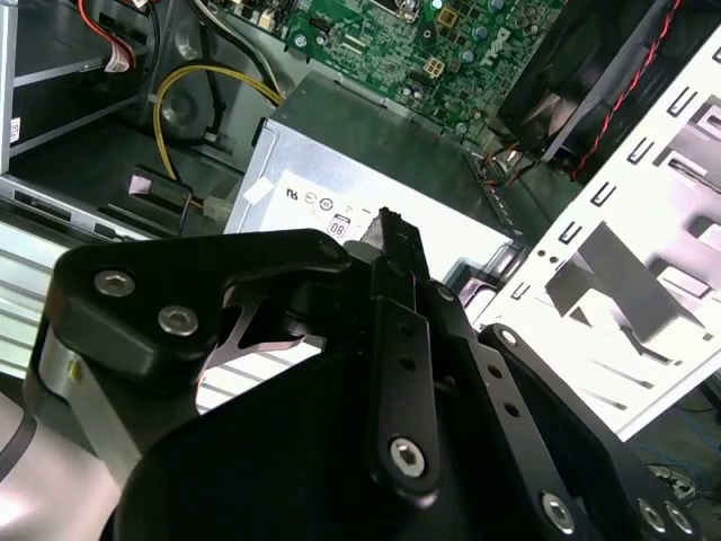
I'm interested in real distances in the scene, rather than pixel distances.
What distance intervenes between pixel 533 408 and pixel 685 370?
493 millimetres

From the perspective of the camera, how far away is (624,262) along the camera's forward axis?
331mm

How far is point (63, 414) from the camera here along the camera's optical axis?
82 millimetres

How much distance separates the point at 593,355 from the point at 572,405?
0.426 m

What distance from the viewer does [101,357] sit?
71 mm

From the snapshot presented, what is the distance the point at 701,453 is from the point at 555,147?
7.153 feet

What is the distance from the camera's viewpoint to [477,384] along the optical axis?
0.287 ft

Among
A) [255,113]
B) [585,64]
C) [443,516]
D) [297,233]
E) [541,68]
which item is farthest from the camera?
[255,113]

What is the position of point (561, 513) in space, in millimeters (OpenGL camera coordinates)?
(29, -35, -64)

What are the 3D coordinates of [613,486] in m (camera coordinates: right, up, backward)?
(0.046, -0.040, -0.080)

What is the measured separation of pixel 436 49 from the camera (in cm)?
30.7

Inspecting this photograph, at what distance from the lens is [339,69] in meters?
0.318

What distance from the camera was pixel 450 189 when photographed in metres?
0.241

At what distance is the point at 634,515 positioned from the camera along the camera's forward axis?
0.242ft

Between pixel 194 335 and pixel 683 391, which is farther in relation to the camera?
pixel 683 391

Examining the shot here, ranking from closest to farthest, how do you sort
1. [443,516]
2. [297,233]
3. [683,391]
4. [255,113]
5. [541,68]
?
[443,516]
[297,233]
[541,68]
[255,113]
[683,391]

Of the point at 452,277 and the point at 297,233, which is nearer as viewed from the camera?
the point at 297,233

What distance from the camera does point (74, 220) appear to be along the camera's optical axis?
0.716 feet

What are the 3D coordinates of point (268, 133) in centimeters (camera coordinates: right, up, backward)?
(-4.1, 6.1, -20.2)

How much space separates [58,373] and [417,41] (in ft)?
0.989

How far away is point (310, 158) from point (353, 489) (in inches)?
6.60

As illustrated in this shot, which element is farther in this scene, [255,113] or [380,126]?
[255,113]

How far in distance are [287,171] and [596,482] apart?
172 millimetres
